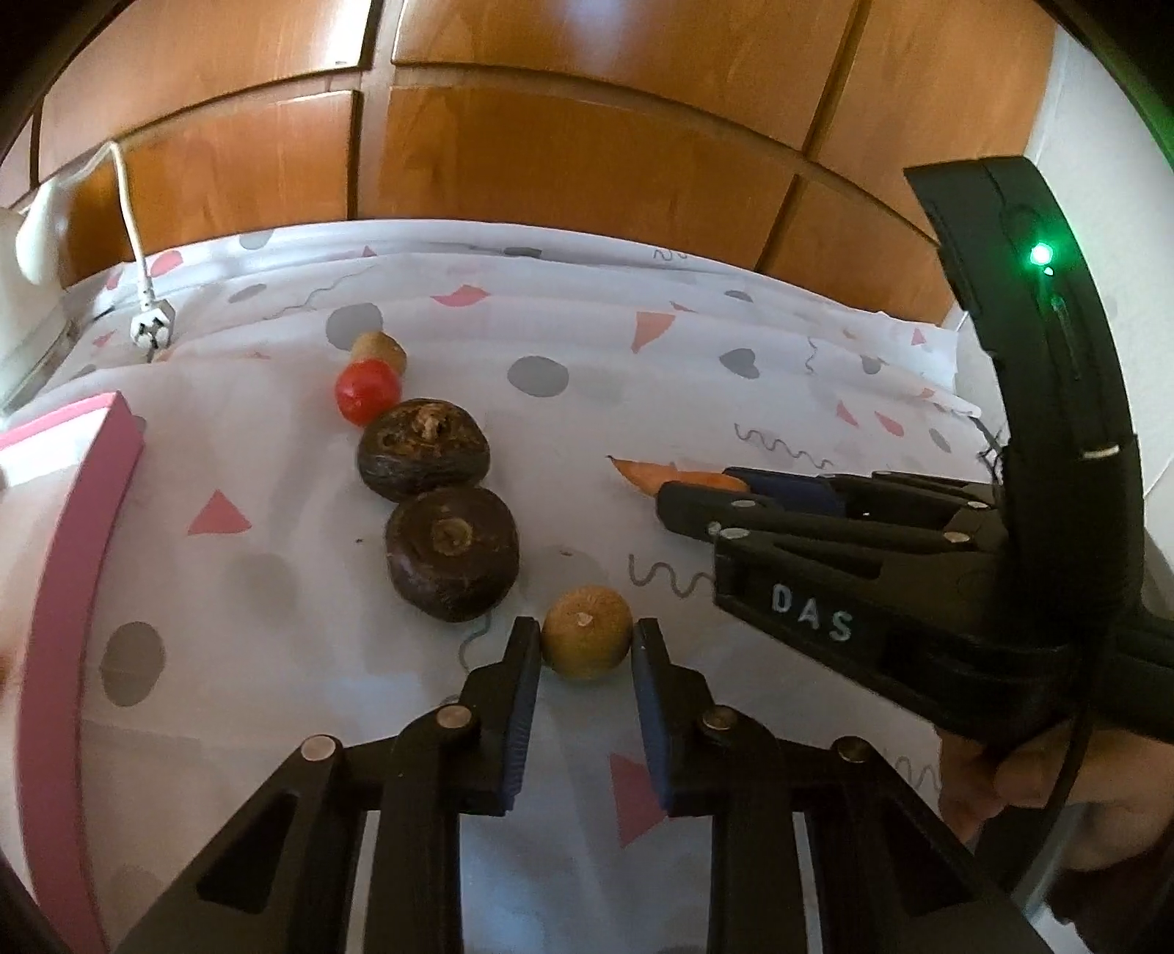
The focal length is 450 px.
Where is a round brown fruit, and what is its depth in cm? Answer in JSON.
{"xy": [588, 621], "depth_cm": 11.5}
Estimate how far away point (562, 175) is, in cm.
28.8
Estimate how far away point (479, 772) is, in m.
0.066
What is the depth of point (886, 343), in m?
0.398
